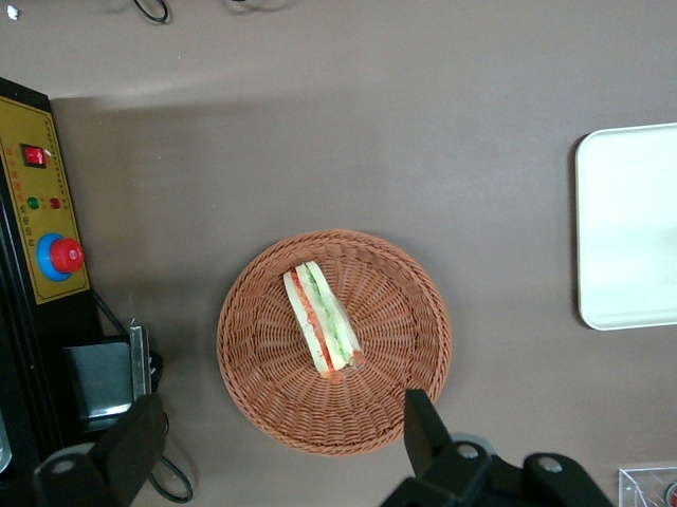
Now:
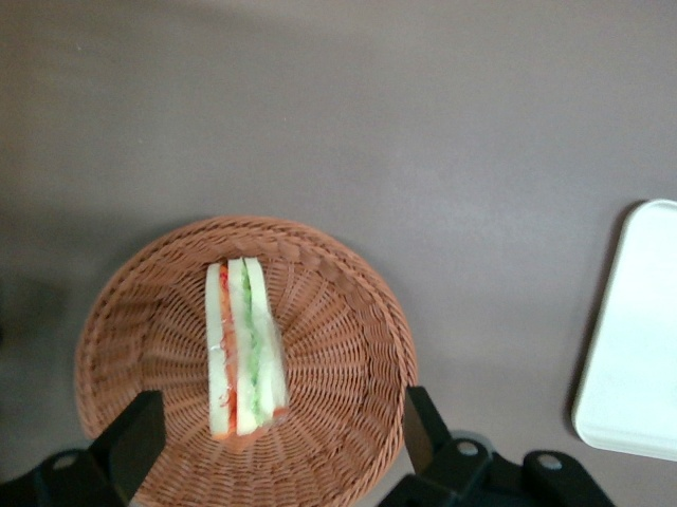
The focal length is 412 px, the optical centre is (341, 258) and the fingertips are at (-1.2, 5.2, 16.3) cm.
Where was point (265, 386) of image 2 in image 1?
[343, 338]
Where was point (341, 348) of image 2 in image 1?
[389, 306]
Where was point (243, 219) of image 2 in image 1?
[298, 237]
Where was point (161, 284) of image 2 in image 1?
[255, 296]
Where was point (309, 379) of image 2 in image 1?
[373, 334]
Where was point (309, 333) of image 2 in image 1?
[363, 302]
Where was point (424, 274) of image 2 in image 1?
[433, 237]
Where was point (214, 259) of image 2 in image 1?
[285, 269]
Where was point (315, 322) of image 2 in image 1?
[366, 293]
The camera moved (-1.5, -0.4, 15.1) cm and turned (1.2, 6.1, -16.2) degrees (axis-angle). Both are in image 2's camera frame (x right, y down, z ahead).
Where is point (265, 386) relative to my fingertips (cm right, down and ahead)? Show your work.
In image 1: (343, 338)
Lens distortion: small
Without the rotation = (343, 338) rotated by (-1.2, -6.1, 16.2) degrees = (276, 339)
Shift in y = 339 - 386 = -47 px
Pixels from centre = 339 - 258 = 81 px
Depth = (focal length × move down - pixels from centre × move ahead) / shift = (412 × (-0.4) - 81 × 15.1) / (-47) = (-164.8 - 1223.1) / (-47) = -1387.9 / (-47) = 29.5 cm
Right of the camera = (x - centre x) × depth / focal length = (265 - 341) × 29.5 / 412 = -5.4 cm
Down from the camera = (y - centre y) × depth / focal length = (386 - 258) × 29.5 / 412 = 9.2 cm
Offset = (right, down, depth) - fingertips = (-5.4, 9.2, 29.5) - (-1.2, 5.2, 16.3) = (-4.2, 4.0, 13.2) cm
Is that point where the fingertips would close? no
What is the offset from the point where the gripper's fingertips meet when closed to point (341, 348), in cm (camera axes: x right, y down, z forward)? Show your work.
In image 1: (389, 306)
Lens distortion: small
Without the rotation = (389, 306) rotated by (-1.2, -6.1, 16.2) degrees = (329, 320)
Shift in y = 320 - 348 = -28 px
Pixels from centre = 320 - 258 = 62 px
Depth = (focal length × move down - pixels from centre × move ahead) / shift = (412 × (-0.4) - 62 × 15.1) / (-28) = (-164.8 - 936.2) / (-28) = -1101 / (-28) = 39.3 cm
Right of the camera = (x - centre x) × depth / focal length = (341 - 341) × 39.3 / 412 = 0.0 cm
Down from the camera = (y - centre y) × depth / focal length = (348 - 258) × 39.3 / 412 = 8.6 cm
Offset = (right, down, depth) - fingertips = (0.0, 8.6, 39.3) - (-1.2, 5.2, 16.3) = (1.2, 3.4, 23.0) cm
Is that point where the fingertips would close? no
